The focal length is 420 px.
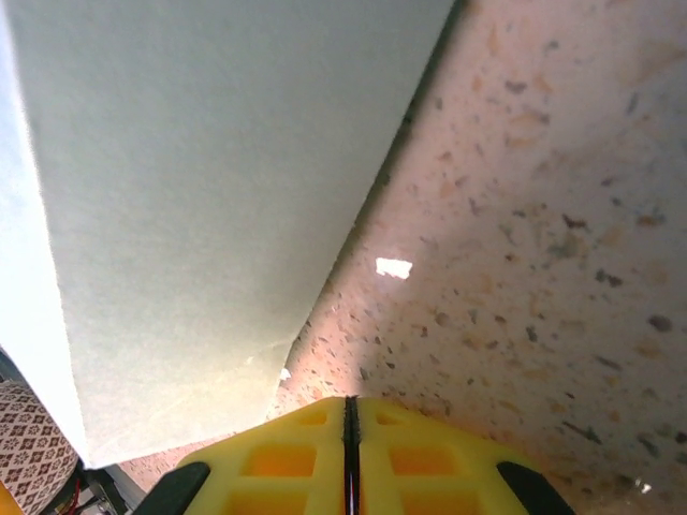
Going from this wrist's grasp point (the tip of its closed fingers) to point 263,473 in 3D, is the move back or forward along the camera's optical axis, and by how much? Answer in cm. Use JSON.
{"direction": "back", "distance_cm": 2.3}

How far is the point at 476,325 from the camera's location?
2.64 inches

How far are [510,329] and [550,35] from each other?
1.56 inches

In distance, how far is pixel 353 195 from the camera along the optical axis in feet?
0.214

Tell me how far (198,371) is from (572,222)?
0.067 metres

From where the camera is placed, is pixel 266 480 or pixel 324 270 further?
pixel 324 270

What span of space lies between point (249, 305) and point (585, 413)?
55mm

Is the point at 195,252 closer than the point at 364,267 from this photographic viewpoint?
Yes

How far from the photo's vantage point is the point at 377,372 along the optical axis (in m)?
0.087

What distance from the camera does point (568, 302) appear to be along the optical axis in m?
0.056

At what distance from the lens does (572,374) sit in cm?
6.0

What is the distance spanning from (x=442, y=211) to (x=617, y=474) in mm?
48

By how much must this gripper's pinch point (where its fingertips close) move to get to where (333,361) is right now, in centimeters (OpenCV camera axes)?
(-0.4, -1.2, 0.2)

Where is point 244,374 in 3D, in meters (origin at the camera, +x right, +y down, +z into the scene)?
(-0.022, 0.025, 0.093)

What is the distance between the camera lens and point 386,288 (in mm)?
76

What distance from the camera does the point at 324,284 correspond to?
0.086 metres

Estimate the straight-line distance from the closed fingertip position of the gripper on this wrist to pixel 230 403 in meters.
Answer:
0.030

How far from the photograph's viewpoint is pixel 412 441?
0.227 feet

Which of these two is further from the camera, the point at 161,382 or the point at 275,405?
the point at 275,405

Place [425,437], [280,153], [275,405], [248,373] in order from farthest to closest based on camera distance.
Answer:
[275,405] → [248,373] → [425,437] → [280,153]

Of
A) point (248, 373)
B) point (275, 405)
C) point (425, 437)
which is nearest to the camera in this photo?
point (425, 437)

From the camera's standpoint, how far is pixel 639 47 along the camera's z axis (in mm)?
41

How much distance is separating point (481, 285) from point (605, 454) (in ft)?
0.103

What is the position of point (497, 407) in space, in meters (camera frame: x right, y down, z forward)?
(0.026, 0.025, 0.071)

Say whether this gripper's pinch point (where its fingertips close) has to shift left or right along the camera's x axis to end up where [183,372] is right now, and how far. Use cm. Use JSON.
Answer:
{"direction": "left", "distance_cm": 3.1}

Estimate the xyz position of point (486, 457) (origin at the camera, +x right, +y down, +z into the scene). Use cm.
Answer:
(2.1, 3.0, 6.3)
